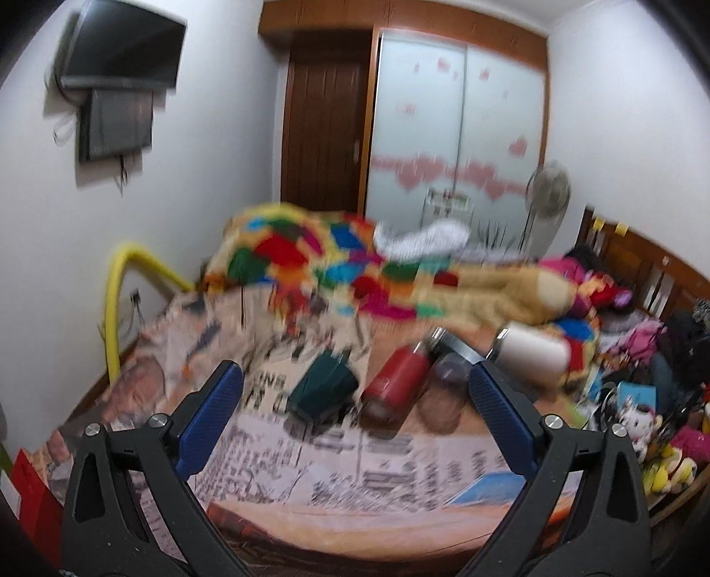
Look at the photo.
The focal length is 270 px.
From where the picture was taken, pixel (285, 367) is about 42.1 centimeters away.
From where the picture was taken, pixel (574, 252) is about 119.5 centimeters away.
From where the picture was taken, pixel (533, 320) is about 68.5 centimeters away.
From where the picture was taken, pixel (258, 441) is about 29.6 centimeters away.
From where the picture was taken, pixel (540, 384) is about 36.7 centimeters away.
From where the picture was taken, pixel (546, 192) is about 145.1 centimeters away.
